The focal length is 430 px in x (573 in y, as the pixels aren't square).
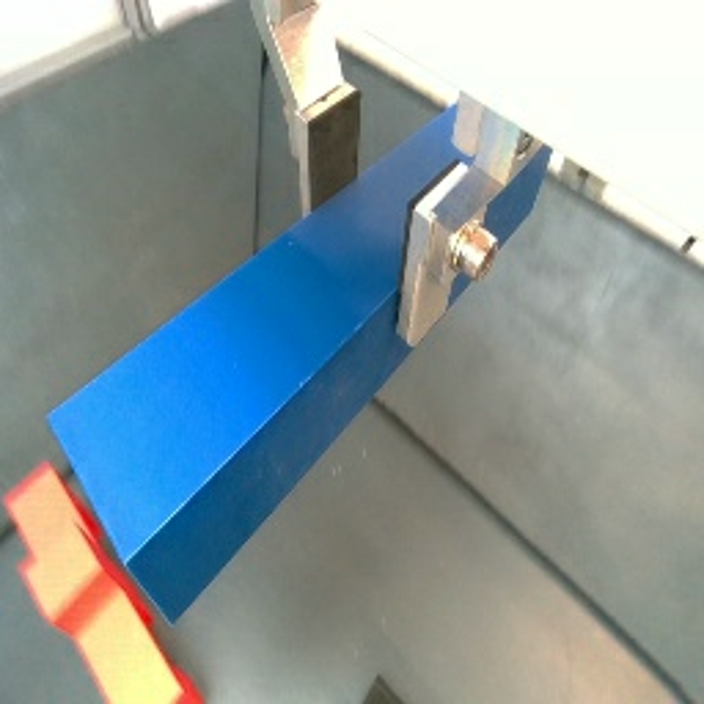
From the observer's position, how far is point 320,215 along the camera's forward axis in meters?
0.162

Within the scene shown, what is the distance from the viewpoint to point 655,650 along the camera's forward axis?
315mm

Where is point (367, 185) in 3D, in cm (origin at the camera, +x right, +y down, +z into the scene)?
(0.9, -5.1, 17.3)

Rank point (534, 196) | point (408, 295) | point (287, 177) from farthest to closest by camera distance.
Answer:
1. point (287, 177)
2. point (534, 196)
3. point (408, 295)

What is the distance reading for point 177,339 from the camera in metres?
0.129

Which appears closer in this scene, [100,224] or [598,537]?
[598,537]

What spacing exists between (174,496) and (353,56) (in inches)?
15.58

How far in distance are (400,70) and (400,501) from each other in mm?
292

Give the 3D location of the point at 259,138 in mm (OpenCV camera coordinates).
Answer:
(-90, -175, 463)

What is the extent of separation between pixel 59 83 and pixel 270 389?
35.8 centimetres

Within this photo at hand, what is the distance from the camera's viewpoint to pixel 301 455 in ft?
0.472

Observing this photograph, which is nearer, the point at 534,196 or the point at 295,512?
the point at 534,196

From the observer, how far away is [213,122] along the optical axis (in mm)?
431

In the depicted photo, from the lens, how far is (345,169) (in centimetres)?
16.9

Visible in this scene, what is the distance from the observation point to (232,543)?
0.134m

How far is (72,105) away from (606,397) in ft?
1.531

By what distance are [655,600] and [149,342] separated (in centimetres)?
37.2

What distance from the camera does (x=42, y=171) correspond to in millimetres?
344

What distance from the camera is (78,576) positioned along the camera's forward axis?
9.31 inches

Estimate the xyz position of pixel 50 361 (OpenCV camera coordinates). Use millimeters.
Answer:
(-241, 4, 351)

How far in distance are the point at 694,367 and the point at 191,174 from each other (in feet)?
1.441

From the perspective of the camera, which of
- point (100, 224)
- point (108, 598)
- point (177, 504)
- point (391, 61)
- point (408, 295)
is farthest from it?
point (391, 61)

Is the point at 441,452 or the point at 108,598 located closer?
the point at 108,598
